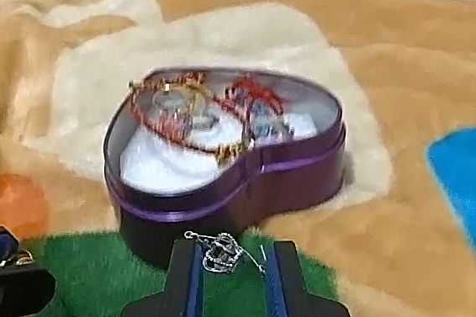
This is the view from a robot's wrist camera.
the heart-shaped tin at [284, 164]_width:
4.0in.
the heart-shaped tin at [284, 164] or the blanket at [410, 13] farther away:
The blanket.
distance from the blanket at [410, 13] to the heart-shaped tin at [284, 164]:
6.7in.
